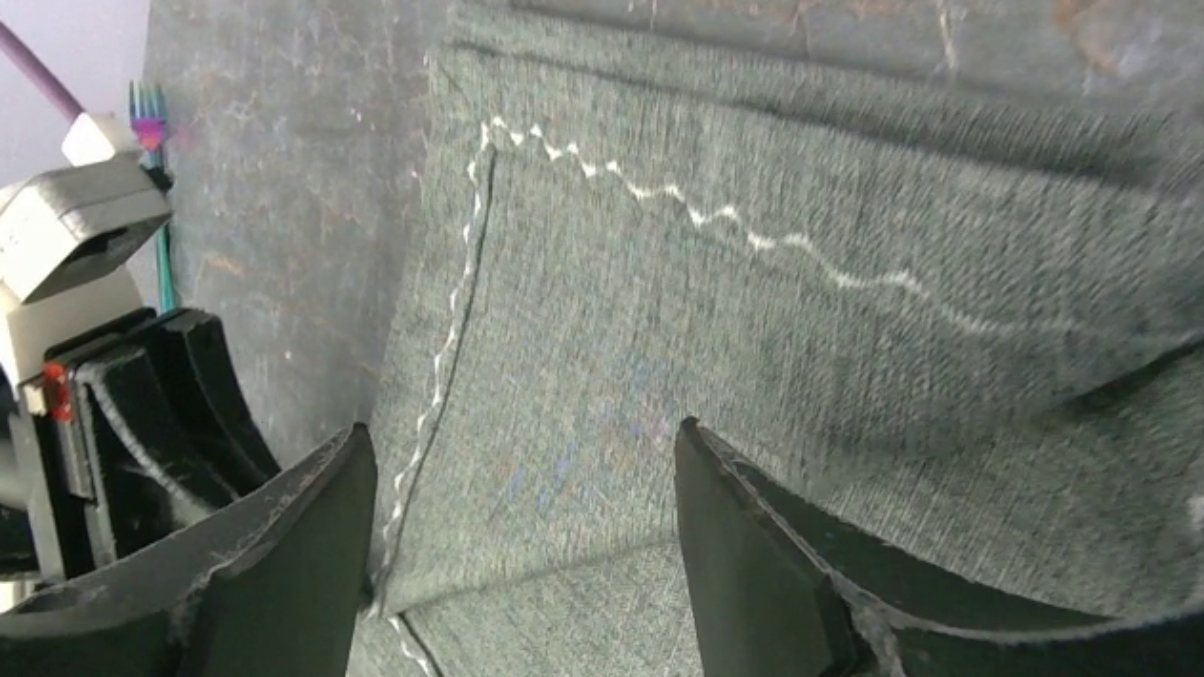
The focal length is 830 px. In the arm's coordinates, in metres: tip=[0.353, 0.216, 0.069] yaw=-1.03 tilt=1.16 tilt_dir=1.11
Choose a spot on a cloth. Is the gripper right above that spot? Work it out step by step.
Cloth: pixel (977, 294)
Where the gripper would land: (738, 422)
Error right in the image ≈ 0.055 m
Error up in the image ≈ 0.026 m
Image right, in the arm's axes = (cos(yaw), sin(yaw)) = (cos(-1.03), sin(-1.03)) = (0.515, -0.857)
Image up, in the arm's axes = (-sin(yaw), cos(yaw)) = (0.857, 0.515)
Move = error right · image right + error up · image up = 0.055 · (0.515, -0.857) + 0.026 · (0.857, 0.515) = (0.051, -0.034) m
Goal = tip + move = (0.353, 0.216) + (0.051, -0.034) = (0.404, 0.182) m
Distance to move = √(0.051² + (-0.034)²) = 0.061 m
Lined up (within 0.02 m)? 0.061 ≥ 0.02, so no
